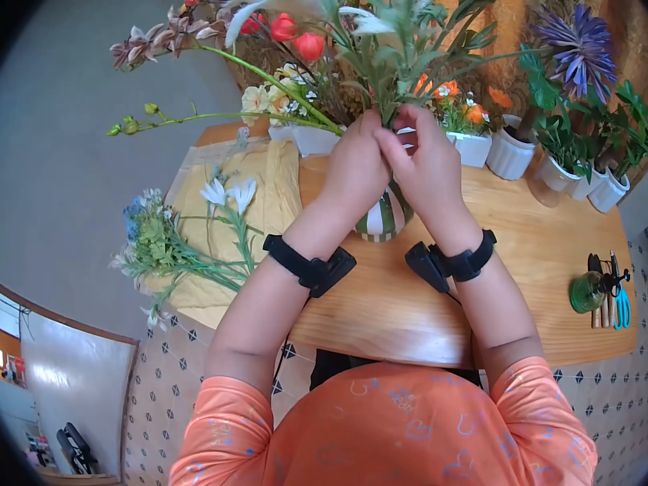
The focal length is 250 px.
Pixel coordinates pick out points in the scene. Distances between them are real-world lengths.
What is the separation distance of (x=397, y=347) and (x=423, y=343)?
0.144ft

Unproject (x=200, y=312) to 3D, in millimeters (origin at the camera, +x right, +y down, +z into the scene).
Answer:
(-239, 133, 425)

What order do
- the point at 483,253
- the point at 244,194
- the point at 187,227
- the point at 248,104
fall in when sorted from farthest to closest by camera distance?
1. the point at 187,227
2. the point at 244,194
3. the point at 248,104
4. the point at 483,253

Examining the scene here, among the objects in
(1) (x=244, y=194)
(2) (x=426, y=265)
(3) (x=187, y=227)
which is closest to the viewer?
(2) (x=426, y=265)

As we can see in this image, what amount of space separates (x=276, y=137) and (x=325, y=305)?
1.266 feet

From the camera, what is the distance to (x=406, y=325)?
0.377 metres

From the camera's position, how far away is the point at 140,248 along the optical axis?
0.523 metres

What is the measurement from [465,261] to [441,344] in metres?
0.199

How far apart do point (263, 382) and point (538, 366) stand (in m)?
0.317

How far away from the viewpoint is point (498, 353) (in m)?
0.235

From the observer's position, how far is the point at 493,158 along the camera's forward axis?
414 mm

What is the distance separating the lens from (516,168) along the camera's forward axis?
0.396 m

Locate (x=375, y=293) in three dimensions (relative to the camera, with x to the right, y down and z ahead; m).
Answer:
(0.085, 0.084, 0.405)

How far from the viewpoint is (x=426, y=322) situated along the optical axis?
371 mm

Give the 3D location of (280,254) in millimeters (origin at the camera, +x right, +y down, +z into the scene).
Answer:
(-46, 12, 263)

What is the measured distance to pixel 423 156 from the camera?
20.2 cm

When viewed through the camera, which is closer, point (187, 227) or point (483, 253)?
point (483, 253)

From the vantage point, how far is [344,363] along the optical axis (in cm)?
56.5

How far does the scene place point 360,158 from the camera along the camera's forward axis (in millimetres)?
232

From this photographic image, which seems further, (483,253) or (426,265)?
(426,265)

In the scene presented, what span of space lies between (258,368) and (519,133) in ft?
1.982

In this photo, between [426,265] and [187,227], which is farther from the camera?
[187,227]

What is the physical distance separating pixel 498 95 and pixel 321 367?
0.738 meters
